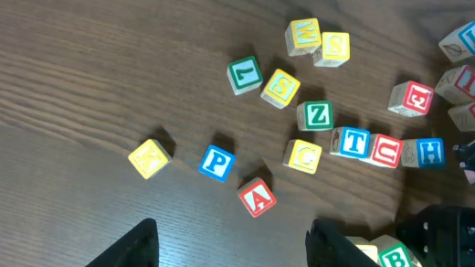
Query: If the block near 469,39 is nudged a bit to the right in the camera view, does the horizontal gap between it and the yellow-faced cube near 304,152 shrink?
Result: no
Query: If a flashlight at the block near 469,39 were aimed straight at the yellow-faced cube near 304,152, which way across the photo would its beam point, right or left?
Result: left
